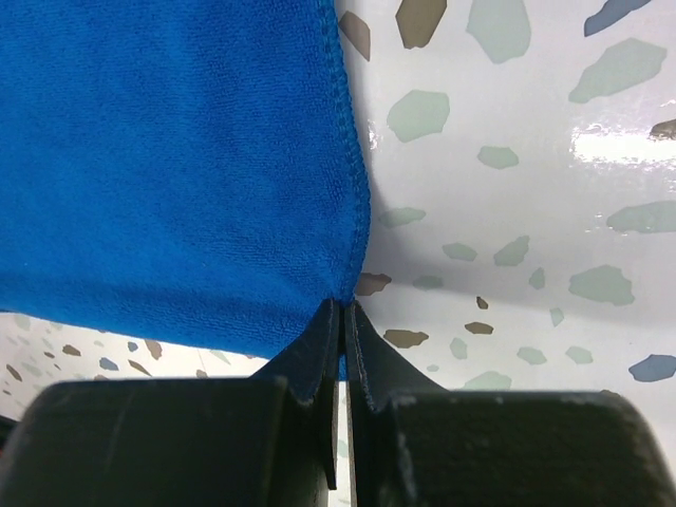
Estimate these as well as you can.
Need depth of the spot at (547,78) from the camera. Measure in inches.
4.3 in

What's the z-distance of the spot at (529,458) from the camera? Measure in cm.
3.0 cm

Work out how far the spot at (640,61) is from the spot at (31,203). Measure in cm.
24.8 cm

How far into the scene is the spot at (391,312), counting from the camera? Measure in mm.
171 mm

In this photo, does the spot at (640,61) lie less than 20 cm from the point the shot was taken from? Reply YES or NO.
YES

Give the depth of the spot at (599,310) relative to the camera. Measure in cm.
14.0 cm

